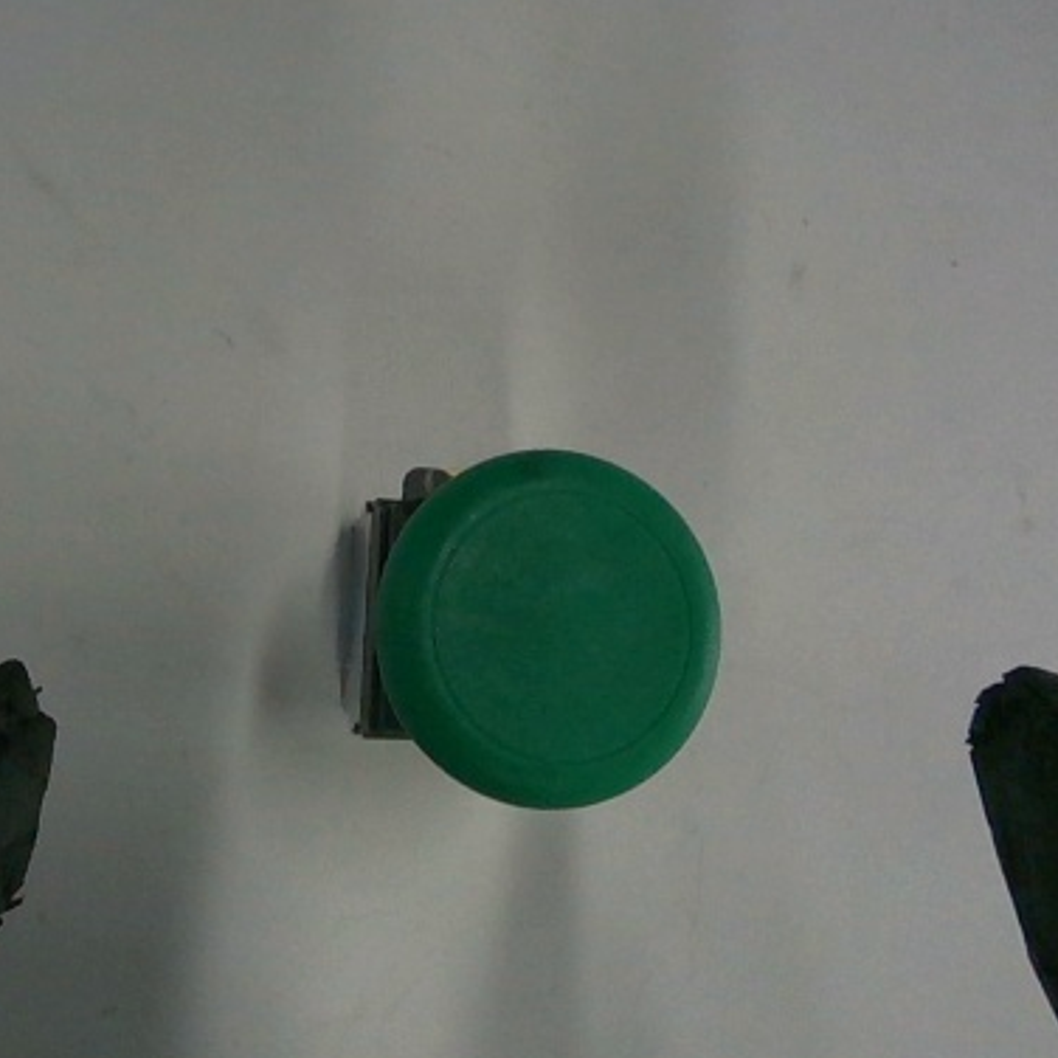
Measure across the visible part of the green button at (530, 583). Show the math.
Actual span ≈ 3.6 cm
Edge pixels: (530, 451), (530, 808)
Apparent span = 808 - 451 = 357 px
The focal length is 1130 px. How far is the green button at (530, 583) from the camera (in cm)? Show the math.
Distance = focal length × actual span / apparent span = 1130 × 3.6 / 357 = 11.4 cm
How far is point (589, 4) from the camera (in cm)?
21.1
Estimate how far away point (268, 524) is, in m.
0.187
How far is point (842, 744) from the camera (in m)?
0.197
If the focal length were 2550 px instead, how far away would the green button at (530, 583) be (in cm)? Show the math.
Distance = focal length × actual span / apparent span = 2550 × 3.6 / 357 = 25.7 cm
